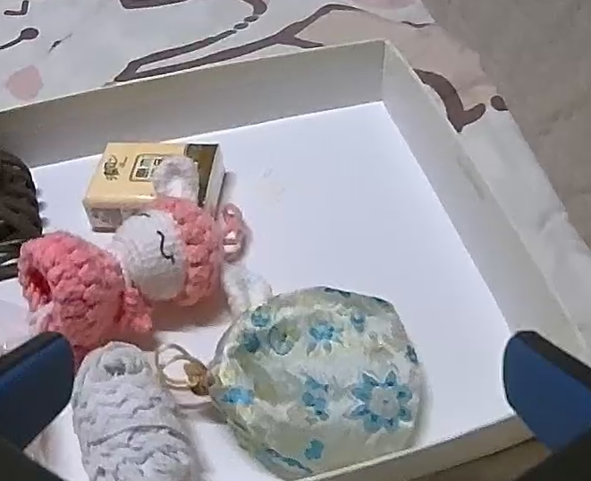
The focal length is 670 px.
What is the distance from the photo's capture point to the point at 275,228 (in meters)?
0.387

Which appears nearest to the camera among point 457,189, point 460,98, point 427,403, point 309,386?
point 309,386

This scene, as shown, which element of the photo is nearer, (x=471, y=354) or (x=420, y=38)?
(x=471, y=354)

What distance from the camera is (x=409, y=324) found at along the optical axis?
13.47 inches

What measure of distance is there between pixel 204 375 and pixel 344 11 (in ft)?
1.111

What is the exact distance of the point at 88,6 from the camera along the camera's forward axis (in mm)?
558

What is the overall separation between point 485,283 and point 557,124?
186 mm

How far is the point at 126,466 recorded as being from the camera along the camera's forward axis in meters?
0.251

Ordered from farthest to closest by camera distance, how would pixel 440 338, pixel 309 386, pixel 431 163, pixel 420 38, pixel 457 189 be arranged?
pixel 420 38 > pixel 431 163 > pixel 457 189 > pixel 440 338 > pixel 309 386

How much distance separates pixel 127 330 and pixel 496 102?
0.280 metres

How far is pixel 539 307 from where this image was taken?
0.304 meters

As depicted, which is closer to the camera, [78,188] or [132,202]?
[132,202]

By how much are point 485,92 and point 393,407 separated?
0.245m

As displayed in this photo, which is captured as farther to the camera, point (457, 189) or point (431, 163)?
point (431, 163)

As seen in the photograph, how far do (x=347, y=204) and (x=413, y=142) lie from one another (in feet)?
0.208

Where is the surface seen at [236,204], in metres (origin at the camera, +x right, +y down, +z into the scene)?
(-0.036, -0.021, 0.400)

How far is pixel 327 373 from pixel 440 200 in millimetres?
155

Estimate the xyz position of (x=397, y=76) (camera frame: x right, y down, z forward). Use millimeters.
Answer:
(67, -107, 425)

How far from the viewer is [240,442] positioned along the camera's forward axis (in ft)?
0.950

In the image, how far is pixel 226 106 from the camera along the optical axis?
1.434 ft

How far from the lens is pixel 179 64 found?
0.495m

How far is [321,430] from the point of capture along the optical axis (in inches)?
10.74

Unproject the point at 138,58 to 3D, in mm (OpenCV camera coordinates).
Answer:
(-126, -143, 507)
